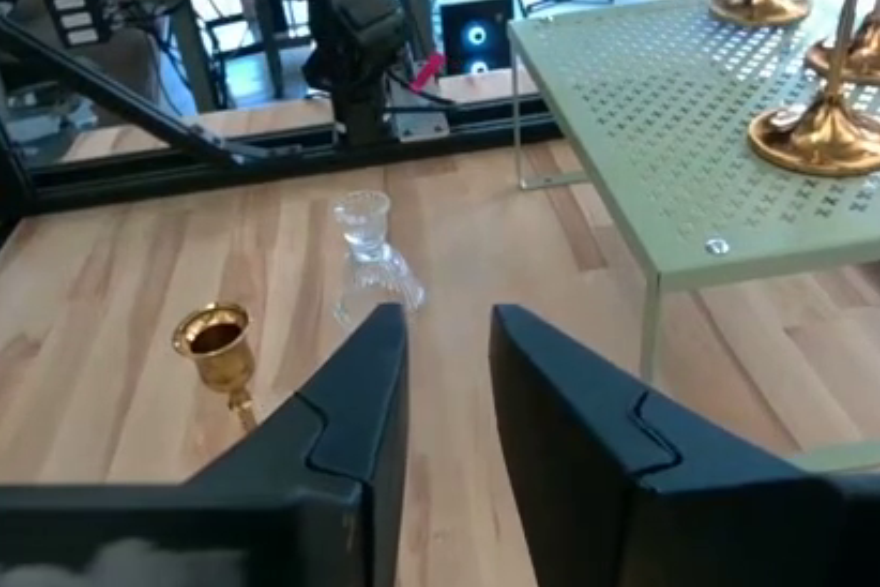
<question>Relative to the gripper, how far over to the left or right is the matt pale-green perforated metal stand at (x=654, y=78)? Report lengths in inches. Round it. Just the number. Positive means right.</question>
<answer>+6</answer>
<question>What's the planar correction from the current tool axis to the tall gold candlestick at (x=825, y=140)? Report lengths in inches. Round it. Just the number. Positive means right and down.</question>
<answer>[+8, +1]</answer>
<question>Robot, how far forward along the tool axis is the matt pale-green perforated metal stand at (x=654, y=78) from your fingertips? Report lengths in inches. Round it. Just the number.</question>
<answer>14</answer>
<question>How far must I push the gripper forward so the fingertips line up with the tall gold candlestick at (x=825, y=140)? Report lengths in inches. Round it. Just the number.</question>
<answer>9</answer>
